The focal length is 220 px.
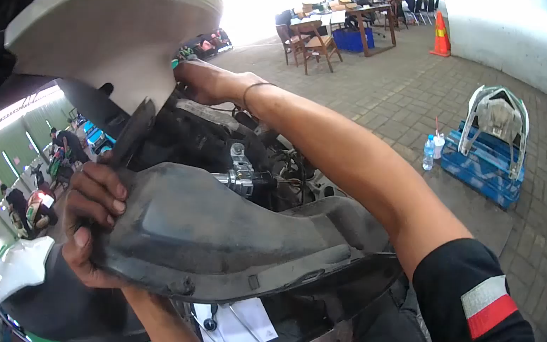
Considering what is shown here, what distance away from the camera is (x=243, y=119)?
0.35 meters

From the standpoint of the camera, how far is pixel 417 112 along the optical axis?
144.7cm

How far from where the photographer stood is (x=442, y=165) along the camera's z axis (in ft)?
3.22

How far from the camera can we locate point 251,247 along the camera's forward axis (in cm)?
19.1

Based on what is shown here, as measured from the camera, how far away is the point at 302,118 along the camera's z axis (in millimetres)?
231

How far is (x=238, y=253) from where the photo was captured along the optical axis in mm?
187

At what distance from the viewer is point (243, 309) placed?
0.49 metres

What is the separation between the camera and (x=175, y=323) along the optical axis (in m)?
0.22

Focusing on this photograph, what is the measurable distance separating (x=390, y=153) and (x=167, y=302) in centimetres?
31.2

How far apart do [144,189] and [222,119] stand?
0.455ft

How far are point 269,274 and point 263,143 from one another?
0.20 metres

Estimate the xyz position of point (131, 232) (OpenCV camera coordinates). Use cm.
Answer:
(-12.1, 5.4, 15.2)

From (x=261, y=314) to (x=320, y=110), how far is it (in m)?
0.50

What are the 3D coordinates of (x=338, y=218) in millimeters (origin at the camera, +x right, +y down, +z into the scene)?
(81, 60, 260)

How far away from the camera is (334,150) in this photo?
21.3 centimetres

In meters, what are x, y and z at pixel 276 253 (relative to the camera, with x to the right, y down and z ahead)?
(0.003, 0.081, 0.203)
